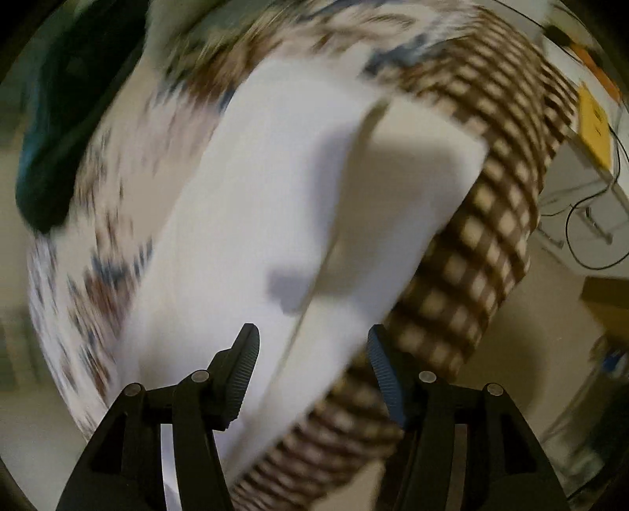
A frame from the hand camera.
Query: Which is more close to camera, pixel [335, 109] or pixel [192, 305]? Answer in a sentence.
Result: Measured from the camera, the closer of pixel [335, 109] and pixel [192, 305] is pixel [335, 109].
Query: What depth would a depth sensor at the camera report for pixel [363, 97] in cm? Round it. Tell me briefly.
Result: The scene depth at pixel [363, 97] is 11 centimetres.
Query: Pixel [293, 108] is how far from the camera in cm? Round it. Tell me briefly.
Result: Pixel [293, 108] appears at a camera distance of 12 centimetres.
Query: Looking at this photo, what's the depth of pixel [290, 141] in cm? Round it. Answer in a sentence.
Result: Seen from the camera, pixel [290, 141] lies at a depth of 12 centimetres.
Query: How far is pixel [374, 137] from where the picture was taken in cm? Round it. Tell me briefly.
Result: Pixel [374, 137] sits 12 centimetres from the camera.
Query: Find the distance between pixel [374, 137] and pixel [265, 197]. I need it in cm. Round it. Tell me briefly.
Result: The distance of pixel [374, 137] from pixel [265, 197] is about 7 centimetres.
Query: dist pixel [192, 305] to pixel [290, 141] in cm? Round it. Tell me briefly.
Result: Going straight from pixel [192, 305] to pixel [290, 141] covers 12 centimetres.
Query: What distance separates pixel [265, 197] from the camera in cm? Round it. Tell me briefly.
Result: The distance between the lens and pixel [265, 197] is 13 centimetres.
